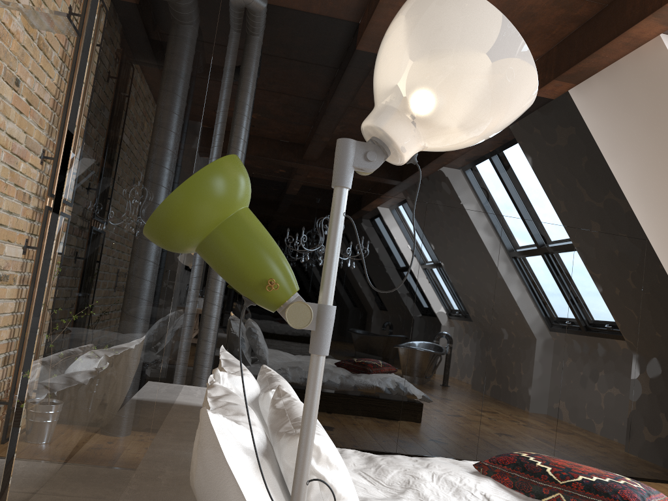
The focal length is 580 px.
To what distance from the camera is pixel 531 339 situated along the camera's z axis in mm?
4738

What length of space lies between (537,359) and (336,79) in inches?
110

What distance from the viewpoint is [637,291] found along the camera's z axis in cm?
493

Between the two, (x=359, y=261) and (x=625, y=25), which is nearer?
(x=625, y=25)

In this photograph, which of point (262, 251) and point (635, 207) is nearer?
point (262, 251)

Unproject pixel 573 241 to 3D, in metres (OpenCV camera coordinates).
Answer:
(2.02, -0.08, 4.86)

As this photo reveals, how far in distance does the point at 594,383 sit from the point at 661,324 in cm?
80

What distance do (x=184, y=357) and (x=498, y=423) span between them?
2.74m

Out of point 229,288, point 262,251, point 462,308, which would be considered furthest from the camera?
point 462,308

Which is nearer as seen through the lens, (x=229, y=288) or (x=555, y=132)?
(x=229, y=288)

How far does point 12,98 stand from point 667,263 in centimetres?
497

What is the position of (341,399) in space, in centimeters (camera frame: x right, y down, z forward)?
(6, 115, 444)

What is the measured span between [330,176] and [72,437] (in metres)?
3.76

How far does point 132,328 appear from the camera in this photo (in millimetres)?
1318

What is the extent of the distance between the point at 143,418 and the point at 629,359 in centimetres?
438

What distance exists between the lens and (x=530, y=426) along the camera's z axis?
15.4ft

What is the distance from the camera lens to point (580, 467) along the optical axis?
98.9 inches

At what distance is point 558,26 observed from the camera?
432 cm

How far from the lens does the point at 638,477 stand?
189 inches

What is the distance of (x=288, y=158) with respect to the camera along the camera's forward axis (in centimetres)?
451

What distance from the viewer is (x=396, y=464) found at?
101 inches

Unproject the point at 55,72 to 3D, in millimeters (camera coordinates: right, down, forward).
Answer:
(-1683, -1077, 3492)

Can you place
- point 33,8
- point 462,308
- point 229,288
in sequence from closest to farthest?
point 33,8
point 229,288
point 462,308
